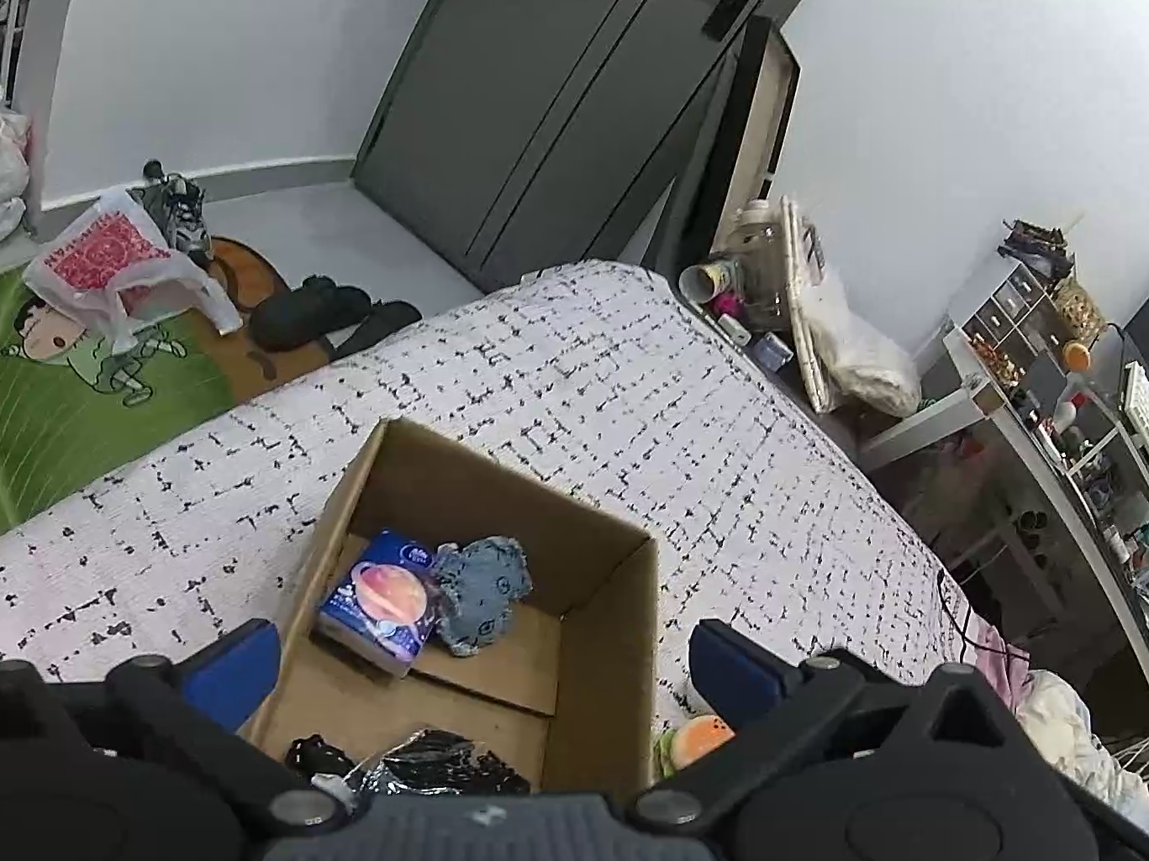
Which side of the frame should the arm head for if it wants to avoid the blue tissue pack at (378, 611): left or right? right
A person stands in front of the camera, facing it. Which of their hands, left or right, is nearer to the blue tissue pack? right
